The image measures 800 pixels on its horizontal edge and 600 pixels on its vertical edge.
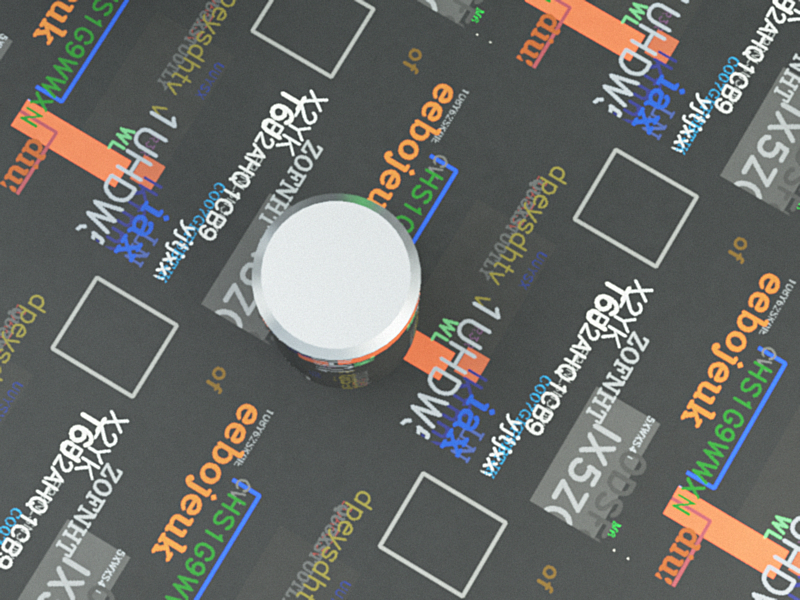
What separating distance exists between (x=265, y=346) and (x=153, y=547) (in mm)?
103

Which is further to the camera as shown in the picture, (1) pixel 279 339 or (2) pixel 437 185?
(2) pixel 437 185

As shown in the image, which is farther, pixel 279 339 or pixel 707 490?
pixel 707 490

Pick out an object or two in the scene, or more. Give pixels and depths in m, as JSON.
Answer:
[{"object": "can", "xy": [338, 289], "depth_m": 0.722}]

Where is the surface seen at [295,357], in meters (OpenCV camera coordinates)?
(-0.043, 0.023, 0.757)

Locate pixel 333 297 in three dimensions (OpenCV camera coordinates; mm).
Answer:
(-26, -1, 722)

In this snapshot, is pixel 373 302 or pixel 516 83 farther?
pixel 516 83

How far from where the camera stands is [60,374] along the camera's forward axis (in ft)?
2.756

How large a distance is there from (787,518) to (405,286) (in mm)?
227

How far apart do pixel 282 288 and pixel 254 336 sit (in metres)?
0.124

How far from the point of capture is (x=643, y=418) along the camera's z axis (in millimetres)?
837

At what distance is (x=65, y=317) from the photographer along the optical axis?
0.844 metres

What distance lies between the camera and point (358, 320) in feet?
2.364

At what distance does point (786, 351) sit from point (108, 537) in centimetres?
31.6

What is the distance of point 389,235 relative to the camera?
0.725 metres

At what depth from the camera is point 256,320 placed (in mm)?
844

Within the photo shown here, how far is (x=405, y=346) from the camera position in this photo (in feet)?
2.619

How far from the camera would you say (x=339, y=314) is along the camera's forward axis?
2.365 ft
